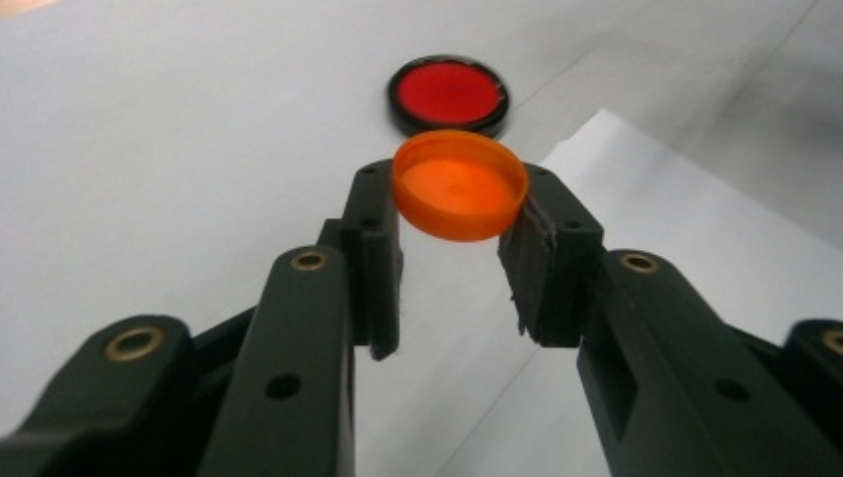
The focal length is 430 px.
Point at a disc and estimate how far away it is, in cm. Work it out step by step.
Position in the image: (448, 94)
Edges: (388, 94), (507, 97)
Size in the image = √((507 - 388)² + (97 - 94)²) = 119 px
True size ≈ 6.6 cm
Distance from the camera = focal length · true size / size in the image = 430 · 6.6 / 119 = 23.8 cm
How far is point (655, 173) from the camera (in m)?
0.226
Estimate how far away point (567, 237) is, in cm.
7.0
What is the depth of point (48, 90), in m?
0.244
